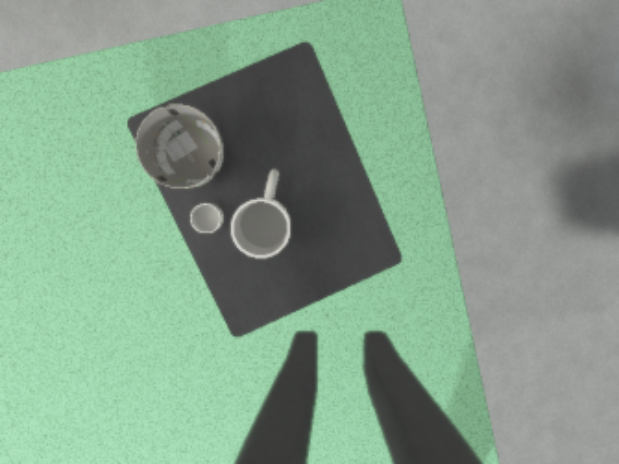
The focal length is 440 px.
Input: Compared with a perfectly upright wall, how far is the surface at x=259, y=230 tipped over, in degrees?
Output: 90 deg
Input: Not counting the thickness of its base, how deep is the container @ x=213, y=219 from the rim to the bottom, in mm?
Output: 20 mm
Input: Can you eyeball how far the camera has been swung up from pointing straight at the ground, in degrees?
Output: 6 deg
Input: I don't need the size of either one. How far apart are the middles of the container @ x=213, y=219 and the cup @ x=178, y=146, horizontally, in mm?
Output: 83 mm
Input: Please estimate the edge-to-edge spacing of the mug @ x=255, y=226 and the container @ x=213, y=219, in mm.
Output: 19 mm
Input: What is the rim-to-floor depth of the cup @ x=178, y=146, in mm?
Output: 72 mm
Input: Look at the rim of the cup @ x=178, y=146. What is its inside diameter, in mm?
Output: 87 mm
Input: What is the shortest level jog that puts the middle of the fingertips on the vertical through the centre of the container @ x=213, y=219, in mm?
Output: 125 mm
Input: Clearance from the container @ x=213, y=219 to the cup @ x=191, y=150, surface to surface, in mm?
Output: 24 mm
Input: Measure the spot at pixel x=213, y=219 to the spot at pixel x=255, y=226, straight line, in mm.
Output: 54 mm
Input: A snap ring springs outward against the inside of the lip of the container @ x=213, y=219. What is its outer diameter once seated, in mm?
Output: 34 mm
